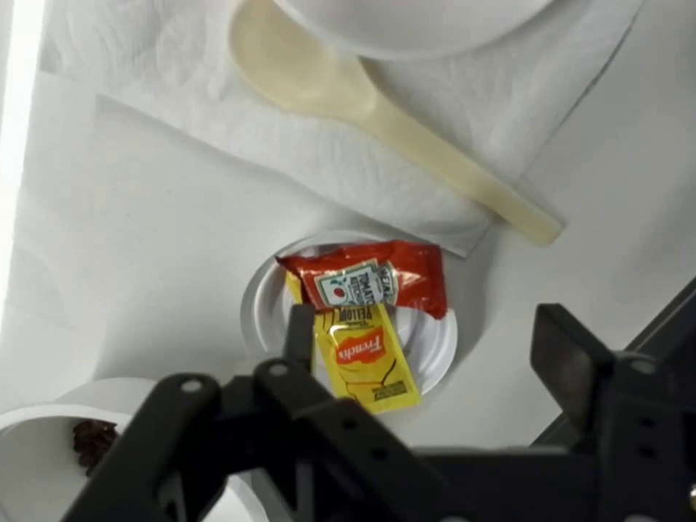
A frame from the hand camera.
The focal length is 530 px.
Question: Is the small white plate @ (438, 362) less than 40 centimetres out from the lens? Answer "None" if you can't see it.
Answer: yes

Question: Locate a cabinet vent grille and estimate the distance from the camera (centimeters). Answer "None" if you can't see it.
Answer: None

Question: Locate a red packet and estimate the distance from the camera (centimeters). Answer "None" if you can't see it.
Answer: (417, 272), 20.9 centimetres

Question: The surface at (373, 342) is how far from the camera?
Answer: 23.1 centimetres

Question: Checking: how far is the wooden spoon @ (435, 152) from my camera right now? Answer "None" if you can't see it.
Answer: 19.8 centimetres

